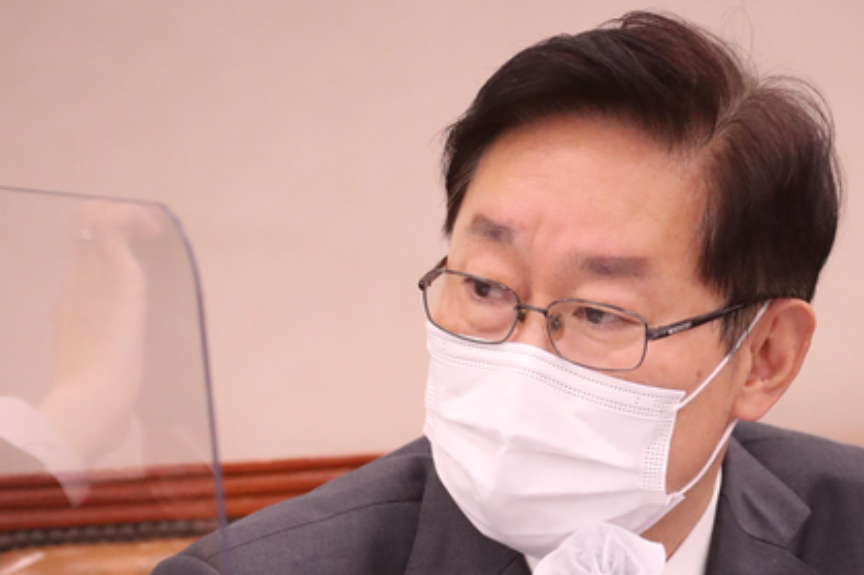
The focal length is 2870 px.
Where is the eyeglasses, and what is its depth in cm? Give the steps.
Pixel: (561, 320)
Opposite edges: (425, 299), (755, 303)
Size in pixels = sqrt((755 - 425)^2 + (303 - 299)^2) = 330 px
Physical size ≈ 20.3 cm
Distance = focal length * physical size / size in pixels = 2870 * 20.3 / 330 = 176.5 cm
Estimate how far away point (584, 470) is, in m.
1.78
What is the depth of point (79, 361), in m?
1.23
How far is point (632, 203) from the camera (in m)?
1.78
